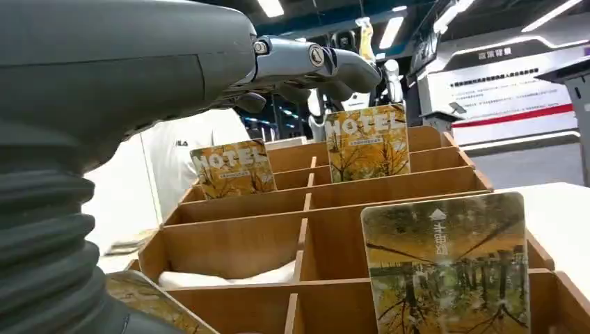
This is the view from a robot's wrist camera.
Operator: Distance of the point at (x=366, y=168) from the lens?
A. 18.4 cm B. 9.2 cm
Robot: A. 18.4 cm
